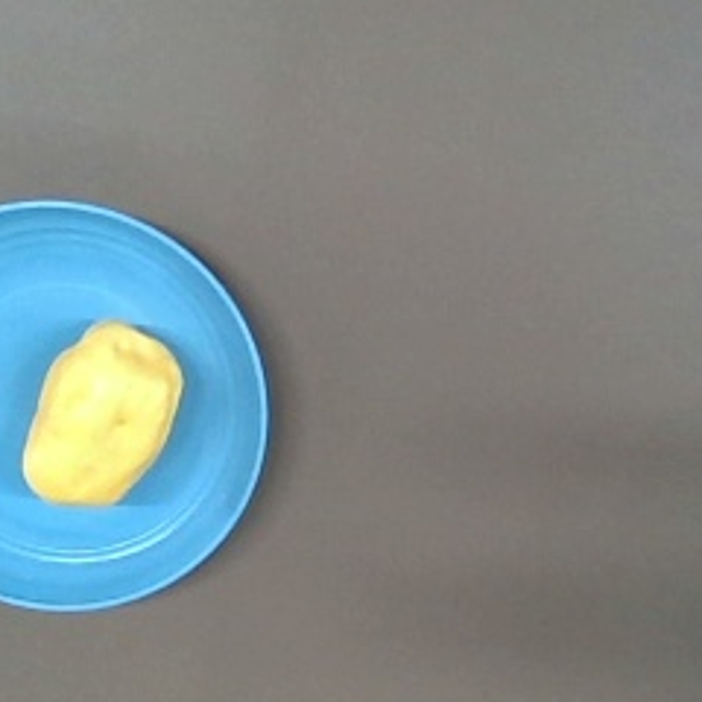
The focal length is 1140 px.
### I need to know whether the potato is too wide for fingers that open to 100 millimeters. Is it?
No.

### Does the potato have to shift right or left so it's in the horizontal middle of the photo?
Right.

